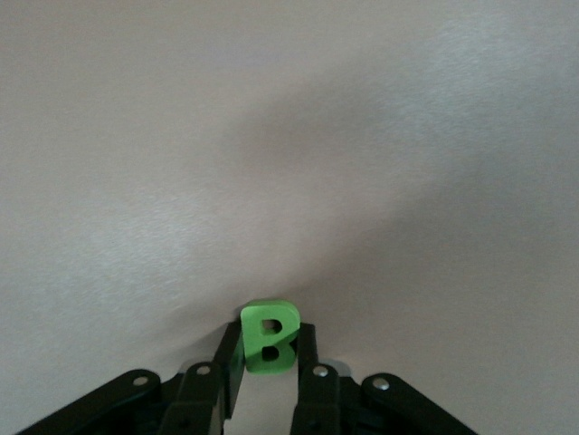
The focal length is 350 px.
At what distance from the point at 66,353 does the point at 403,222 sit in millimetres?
162

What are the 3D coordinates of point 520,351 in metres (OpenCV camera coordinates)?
(0.107, 0.060, 0.162)

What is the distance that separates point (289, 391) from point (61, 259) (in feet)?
0.39

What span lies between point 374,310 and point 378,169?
0.06m

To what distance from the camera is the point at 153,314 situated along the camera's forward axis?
15.6cm

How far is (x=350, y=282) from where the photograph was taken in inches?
6.19

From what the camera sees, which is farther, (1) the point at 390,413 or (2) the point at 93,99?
(2) the point at 93,99

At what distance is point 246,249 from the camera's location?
0.15m

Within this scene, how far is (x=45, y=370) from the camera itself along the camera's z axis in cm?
15.8

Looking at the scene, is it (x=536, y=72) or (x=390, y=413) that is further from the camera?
(x=536, y=72)

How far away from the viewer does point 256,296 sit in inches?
6.17

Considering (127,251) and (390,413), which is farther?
(127,251)

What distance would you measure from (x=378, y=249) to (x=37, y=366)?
0.533 ft

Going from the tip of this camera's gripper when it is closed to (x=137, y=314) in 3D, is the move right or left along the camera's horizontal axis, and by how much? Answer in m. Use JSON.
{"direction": "left", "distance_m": 0.059}

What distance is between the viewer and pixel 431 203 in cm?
15.5

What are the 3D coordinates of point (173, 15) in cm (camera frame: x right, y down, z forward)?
(-5.0, -8.6, 14.5)

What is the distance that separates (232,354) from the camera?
0.445 ft

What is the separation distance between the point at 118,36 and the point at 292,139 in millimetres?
84

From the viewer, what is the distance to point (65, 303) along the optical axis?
15.5cm

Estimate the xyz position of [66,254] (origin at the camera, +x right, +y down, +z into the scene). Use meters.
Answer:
(-0.099, 0.014, 0.153)

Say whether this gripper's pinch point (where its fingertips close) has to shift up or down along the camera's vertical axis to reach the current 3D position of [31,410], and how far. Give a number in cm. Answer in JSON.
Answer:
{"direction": "down", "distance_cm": 2.4}

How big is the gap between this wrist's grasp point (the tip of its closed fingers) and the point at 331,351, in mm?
29

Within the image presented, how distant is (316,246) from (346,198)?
0.97 inches

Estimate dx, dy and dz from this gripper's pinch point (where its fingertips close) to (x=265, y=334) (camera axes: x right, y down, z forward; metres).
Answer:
(-0.001, -0.015, -0.017)

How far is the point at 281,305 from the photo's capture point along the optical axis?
0.15 m
